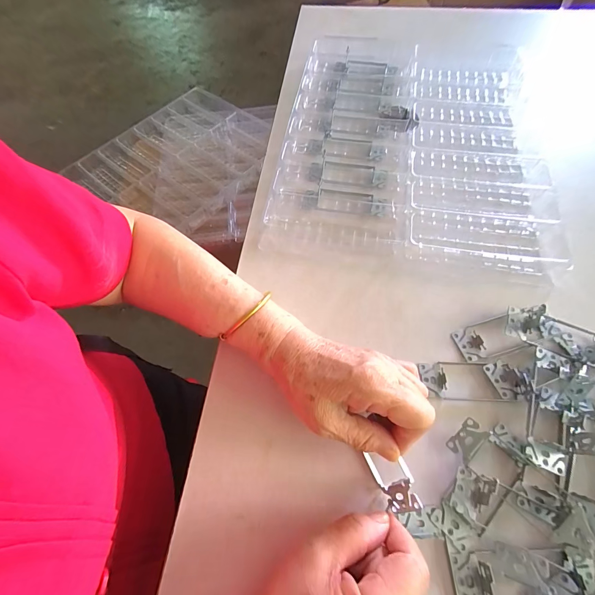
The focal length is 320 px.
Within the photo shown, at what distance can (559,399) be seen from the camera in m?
0.28

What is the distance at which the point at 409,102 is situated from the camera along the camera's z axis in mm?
475

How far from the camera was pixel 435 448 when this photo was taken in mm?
282

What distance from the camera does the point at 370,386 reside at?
0.748ft

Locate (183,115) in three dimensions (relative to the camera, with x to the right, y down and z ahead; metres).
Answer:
(-0.299, -0.477, 0.829)

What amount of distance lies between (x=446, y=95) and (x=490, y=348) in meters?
0.42

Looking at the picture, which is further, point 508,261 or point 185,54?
point 185,54

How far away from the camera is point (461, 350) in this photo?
1.052 feet

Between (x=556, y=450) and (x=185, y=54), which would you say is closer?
(x=556, y=450)

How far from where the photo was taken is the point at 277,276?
37.3 centimetres

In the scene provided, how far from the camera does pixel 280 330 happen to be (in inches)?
10.82

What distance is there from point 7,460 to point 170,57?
8.112ft

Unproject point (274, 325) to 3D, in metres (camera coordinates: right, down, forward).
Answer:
(-0.020, 0.024, 0.276)

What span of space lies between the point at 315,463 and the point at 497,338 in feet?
0.72

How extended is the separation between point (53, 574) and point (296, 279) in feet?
0.97

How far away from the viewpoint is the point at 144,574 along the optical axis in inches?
11.60

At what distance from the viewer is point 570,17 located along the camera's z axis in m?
0.58

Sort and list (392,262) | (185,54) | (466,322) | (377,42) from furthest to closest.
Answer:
1. (185,54)
2. (377,42)
3. (392,262)
4. (466,322)

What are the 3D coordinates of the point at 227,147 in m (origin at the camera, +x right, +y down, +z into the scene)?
(-0.168, -0.362, 0.762)

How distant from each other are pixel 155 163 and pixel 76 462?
74.1cm

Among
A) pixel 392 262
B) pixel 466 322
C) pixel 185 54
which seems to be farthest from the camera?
pixel 185 54

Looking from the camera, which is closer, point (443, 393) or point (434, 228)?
point (443, 393)

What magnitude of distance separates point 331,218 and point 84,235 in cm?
26.8
